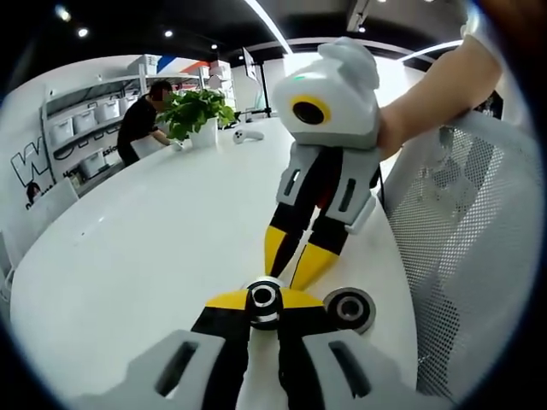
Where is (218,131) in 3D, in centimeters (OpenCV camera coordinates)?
(-37.2, -54.5, 118.9)

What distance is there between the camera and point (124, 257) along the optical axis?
19.3cm

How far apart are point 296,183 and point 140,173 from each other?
70.8 cm

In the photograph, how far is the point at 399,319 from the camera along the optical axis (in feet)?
0.320

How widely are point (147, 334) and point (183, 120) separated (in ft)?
2.538

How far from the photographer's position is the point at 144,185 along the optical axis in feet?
1.468

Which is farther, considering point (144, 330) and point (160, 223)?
point (160, 223)

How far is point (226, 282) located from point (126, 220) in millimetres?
281

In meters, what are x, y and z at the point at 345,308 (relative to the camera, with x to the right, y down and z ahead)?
(0.054, 0.072, 0.105)

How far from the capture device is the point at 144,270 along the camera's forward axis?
17.4cm

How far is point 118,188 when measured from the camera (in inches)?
19.34

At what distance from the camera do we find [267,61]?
4.272 metres

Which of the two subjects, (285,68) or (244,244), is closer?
(244,244)

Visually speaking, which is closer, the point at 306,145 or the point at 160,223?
the point at 306,145

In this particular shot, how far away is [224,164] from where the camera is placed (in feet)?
1.572

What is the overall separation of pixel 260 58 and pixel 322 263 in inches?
245.59

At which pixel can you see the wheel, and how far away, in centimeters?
(263, 299), 13.0 centimeters

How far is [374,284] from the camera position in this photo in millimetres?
134
